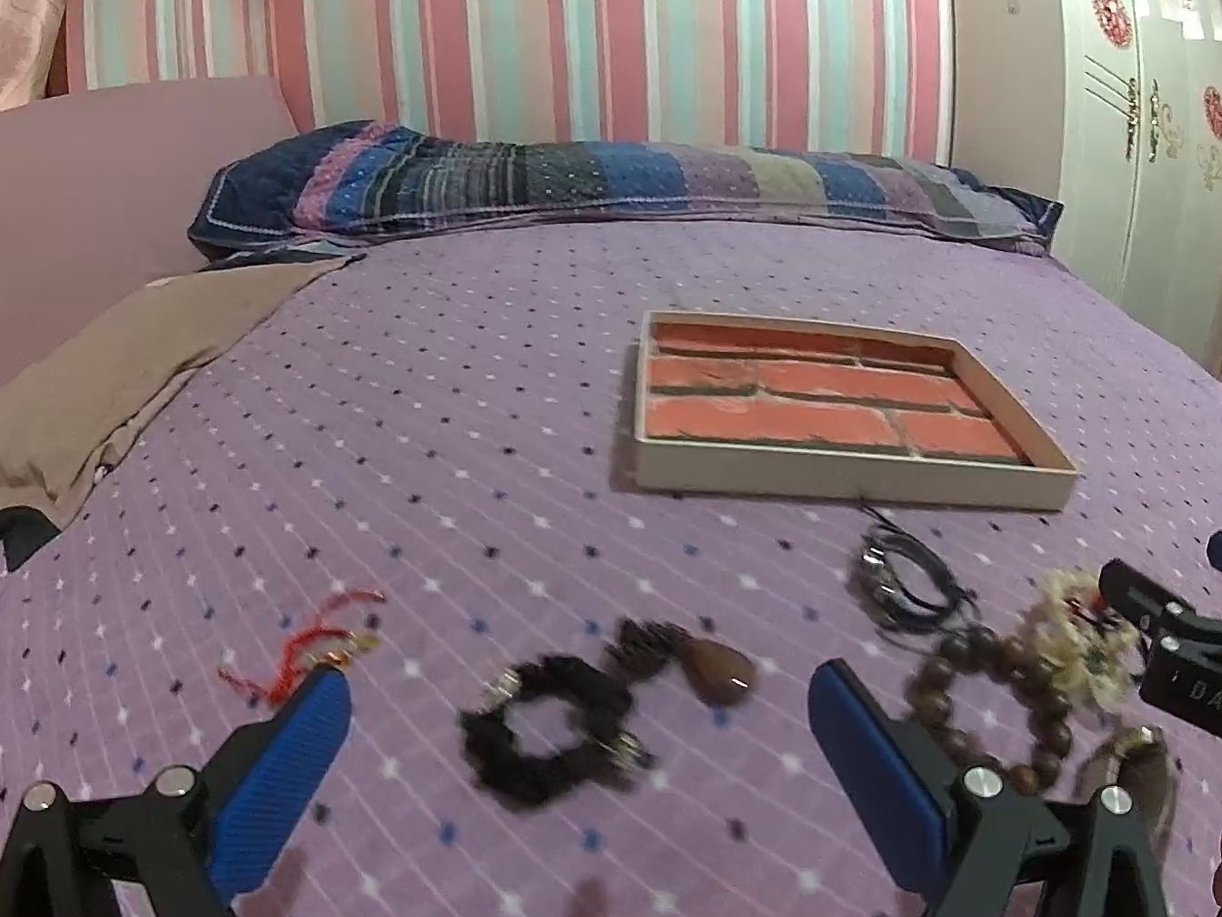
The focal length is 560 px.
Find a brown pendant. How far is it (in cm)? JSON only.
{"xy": [723, 676], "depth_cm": 22.7}
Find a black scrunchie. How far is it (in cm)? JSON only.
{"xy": [526, 779], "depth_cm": 19.2}
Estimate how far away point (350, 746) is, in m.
0.208
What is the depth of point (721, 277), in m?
0.705
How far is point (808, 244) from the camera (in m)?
0.893
